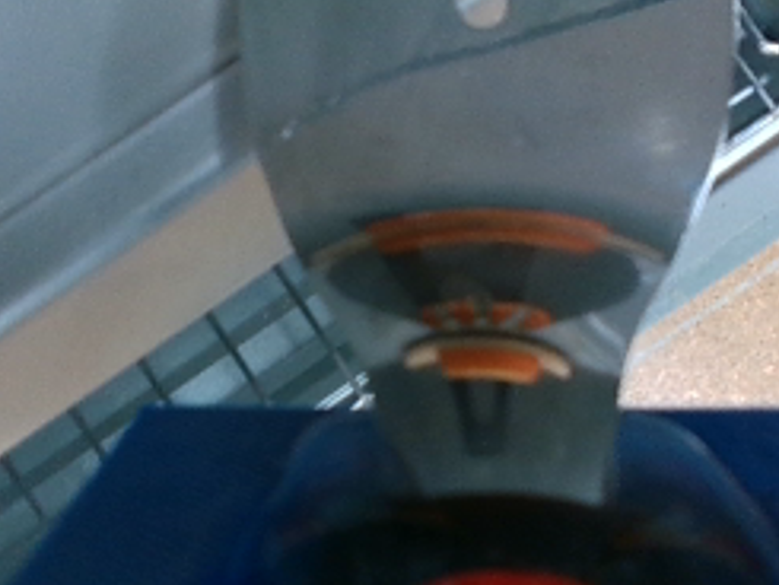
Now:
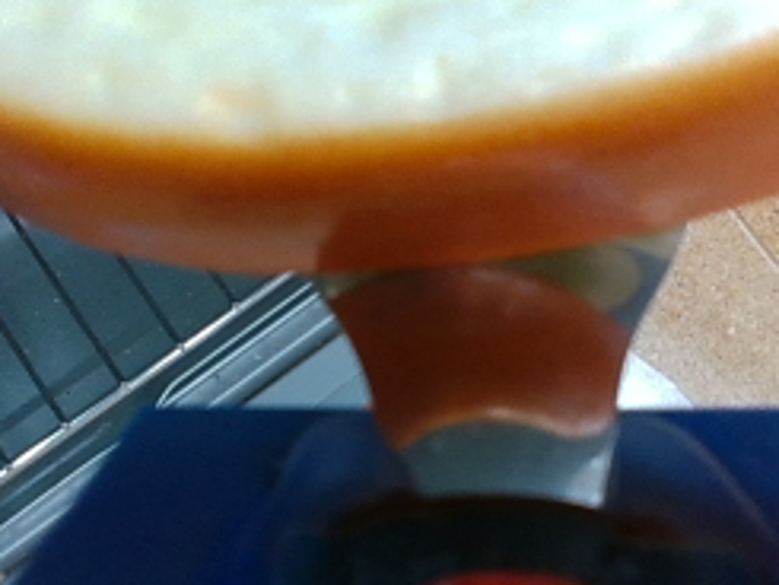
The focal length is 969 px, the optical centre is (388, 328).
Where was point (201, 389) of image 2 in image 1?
hidden
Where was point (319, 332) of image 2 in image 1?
hidden
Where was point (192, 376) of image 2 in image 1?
hidden
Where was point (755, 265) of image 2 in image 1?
out of view
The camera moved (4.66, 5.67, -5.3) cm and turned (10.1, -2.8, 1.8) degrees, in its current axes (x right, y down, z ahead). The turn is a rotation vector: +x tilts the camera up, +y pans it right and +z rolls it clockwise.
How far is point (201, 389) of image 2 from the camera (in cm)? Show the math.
In image 1: hidden, so can't triangulate
Estimated depth ≈ 29.7 cm
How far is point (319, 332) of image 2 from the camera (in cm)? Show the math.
In image 1: hidden, so can't triangulate
Estimated depth ≈ 30.7 cm
